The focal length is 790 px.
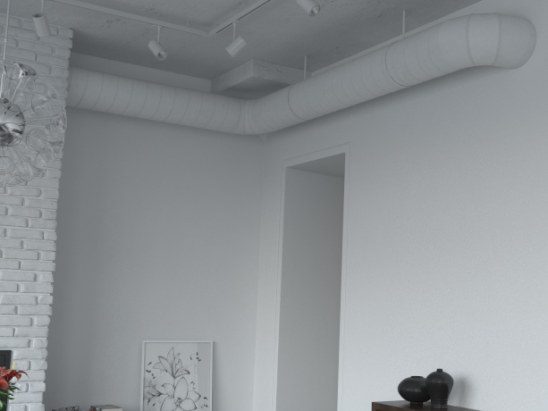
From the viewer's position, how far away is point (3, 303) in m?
5.68

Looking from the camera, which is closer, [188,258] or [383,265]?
[383,265]

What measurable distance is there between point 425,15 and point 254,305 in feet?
10.4

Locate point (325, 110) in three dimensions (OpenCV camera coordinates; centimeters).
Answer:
(40, -72, 603)

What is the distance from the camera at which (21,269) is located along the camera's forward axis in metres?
5.76

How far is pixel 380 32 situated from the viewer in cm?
579

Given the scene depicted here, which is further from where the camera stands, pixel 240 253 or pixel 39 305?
pixel 240 253

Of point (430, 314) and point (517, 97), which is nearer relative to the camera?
point (517, 97)

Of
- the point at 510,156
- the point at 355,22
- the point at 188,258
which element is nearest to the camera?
the point at 510,156

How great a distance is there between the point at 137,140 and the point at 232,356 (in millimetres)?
2086

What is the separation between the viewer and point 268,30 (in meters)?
5.90

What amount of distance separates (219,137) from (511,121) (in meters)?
3.20

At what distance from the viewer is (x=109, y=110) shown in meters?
6.41

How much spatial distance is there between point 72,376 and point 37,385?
0.72m

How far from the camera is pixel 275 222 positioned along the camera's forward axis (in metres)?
7.18

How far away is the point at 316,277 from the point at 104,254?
73.8 inches

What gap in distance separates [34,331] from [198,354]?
5.34ft

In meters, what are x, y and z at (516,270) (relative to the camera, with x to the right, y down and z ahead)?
(1.43, 0.38, 4.59)

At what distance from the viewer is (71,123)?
21.8ft

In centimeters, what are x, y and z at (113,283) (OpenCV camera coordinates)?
(-132, 65, 669)

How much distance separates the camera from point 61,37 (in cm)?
606

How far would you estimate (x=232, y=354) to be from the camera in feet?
23.5

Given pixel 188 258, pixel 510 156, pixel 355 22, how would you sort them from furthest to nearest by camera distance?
1. pixel 188 258
2. pixel 355 22
3. pixel 510 156
